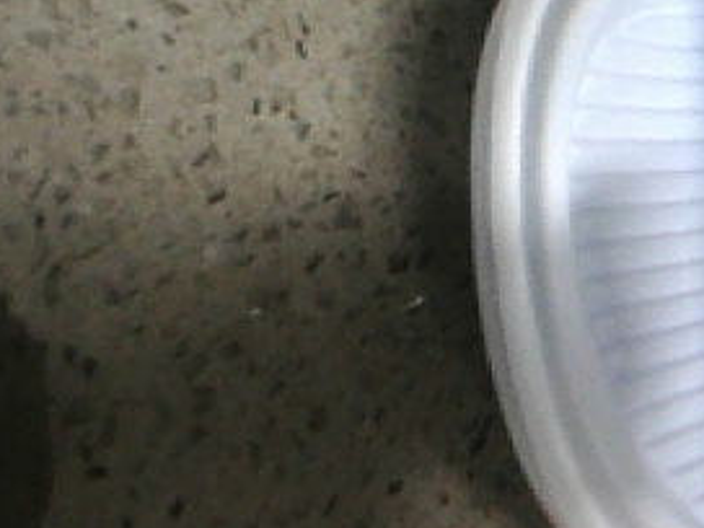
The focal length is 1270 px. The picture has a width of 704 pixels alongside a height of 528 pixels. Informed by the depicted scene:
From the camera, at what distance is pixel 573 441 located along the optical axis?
0.148 m

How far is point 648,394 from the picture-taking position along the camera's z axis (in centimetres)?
15.4

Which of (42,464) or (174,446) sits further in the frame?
(174,446)

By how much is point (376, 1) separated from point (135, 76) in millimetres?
34

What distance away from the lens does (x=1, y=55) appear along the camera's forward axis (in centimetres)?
13.6

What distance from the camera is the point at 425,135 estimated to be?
165 mm

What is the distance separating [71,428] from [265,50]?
4.7 cm

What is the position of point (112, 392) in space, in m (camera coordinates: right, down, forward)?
(-0.025, 0.013, 0.144)

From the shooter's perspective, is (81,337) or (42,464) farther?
(81,337)

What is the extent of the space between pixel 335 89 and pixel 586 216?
0.035 m

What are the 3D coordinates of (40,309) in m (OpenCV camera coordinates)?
(-0.032, 0.004, 0.139)

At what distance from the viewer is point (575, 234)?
14.3 centimetres

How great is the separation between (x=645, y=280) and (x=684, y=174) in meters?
0.016

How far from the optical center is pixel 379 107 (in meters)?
0.161

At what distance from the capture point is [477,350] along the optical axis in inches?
6.69

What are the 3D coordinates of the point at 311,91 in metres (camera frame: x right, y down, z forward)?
(-0.005, -0.021, 0.155)

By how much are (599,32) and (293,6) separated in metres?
0.037

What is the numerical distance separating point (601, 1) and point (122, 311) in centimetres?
6.5

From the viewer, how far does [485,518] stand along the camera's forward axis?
17.0 centimetres

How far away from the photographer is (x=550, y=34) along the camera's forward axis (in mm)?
145

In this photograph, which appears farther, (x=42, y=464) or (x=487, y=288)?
(x=487, y=288)
